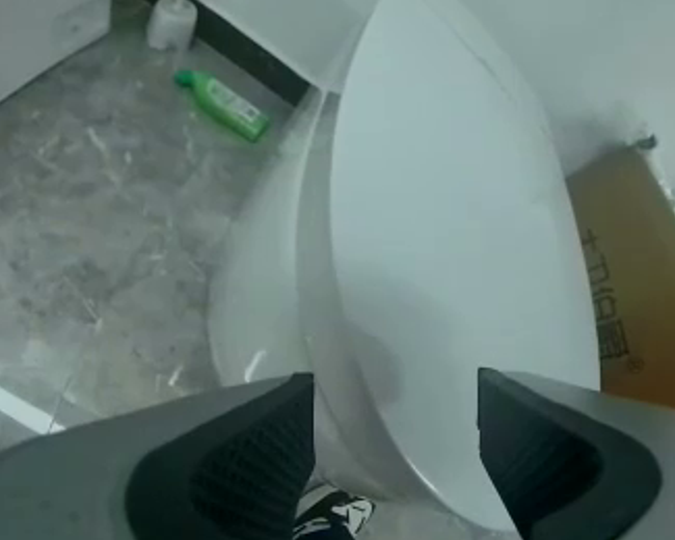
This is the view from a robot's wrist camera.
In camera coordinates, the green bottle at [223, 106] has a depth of 62 cm.
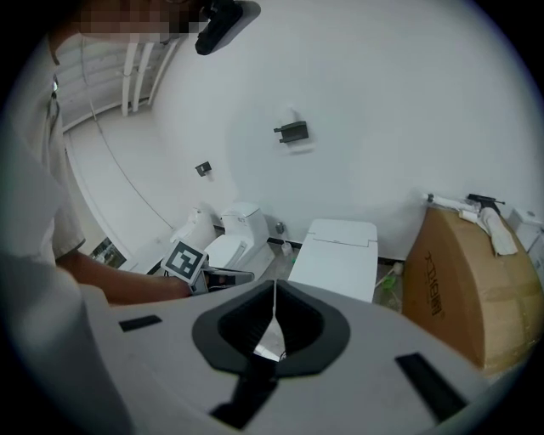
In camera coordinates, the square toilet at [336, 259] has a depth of 58 cm.
